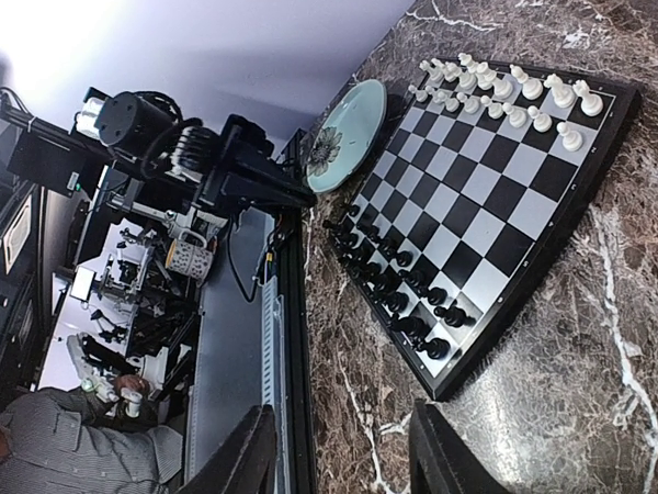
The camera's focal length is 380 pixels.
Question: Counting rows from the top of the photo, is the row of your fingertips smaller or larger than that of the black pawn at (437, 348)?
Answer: larger

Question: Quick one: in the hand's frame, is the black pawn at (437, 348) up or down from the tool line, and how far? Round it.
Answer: down by 4 inches

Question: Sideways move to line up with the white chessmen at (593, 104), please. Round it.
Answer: right by 7 inches

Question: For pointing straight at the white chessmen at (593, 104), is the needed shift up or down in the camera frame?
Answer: up

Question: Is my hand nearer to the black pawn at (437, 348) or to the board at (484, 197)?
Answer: the black pawn

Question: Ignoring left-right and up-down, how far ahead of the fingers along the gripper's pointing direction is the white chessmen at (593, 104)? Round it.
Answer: 7 inches

